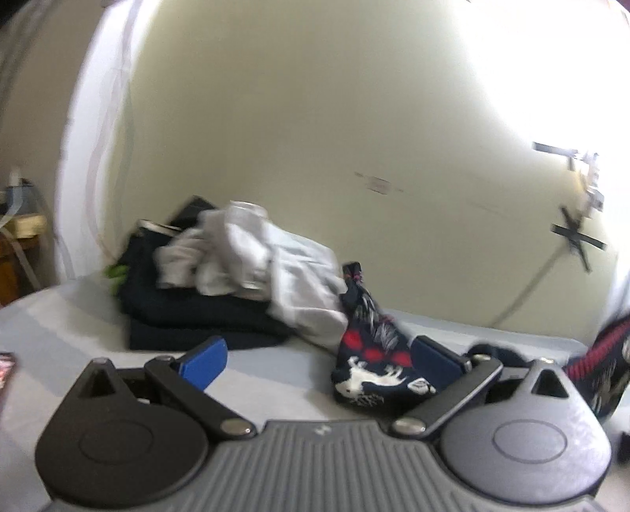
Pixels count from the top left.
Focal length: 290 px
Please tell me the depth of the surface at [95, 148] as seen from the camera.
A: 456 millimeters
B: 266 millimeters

A: 456 millimeters

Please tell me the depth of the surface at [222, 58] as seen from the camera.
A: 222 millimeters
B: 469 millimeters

B: 469 millimeters

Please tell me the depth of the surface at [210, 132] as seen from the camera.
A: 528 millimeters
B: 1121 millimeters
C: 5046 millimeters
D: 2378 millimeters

A: 528 millimeters

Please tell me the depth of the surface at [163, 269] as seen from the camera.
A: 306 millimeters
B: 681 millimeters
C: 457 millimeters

A: 306 millimeters

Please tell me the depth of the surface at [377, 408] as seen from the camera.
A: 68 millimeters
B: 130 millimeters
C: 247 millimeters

C: 247 millimeters

